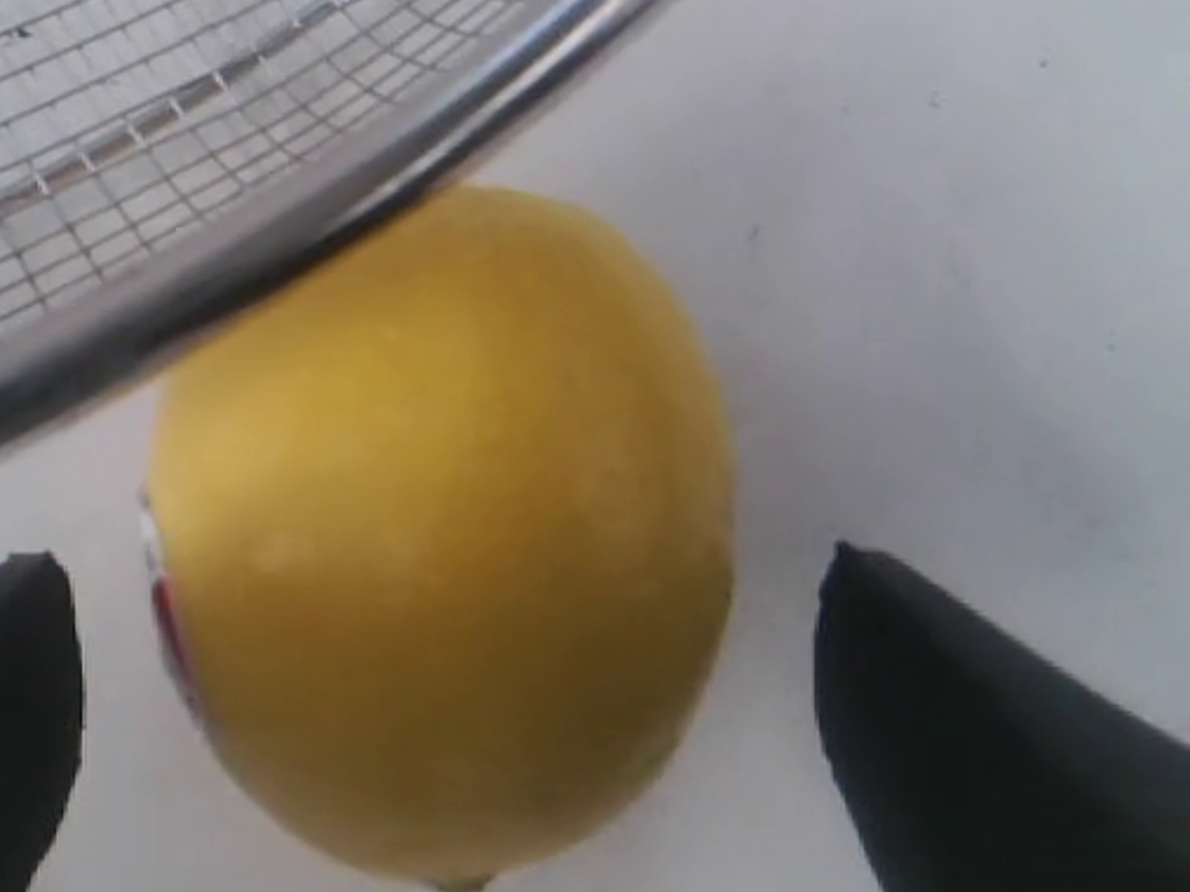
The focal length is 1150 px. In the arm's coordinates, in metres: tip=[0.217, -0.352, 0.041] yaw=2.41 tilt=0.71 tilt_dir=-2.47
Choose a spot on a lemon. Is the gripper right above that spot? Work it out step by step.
Lemon: at (442, 477)
Where the gripper would land: (451, 633)
Gap right in the picture: about -0.006 m
Gap up in the picture: about 0.010 m
Picture right, in the arm's axes = (cos(yaw), sin(yaw)) = (cos(2.41), sin(2.41)) = (-0.744, 0.668)
Picture up, in the arm's axes = (-sin(yaw), cos(yaw)) = (-0.668, -0.744)
Move = gap right * picture right + gap up * picture up = -0.006 * (-0.744, 0.668) + 0.010 * (-0.668, -0.744) = (-0.002, -0.011) m
Target = tip + move = (0.217, -0.352) + (-0.002, -0.011) = (0.215, -0.363) m
Length of the move = sqrt((-0.002)^2 + (-0.011)^2) = 0.011 m
Lined up (within 0.02 m)? 0.011 < 0.02, so yes
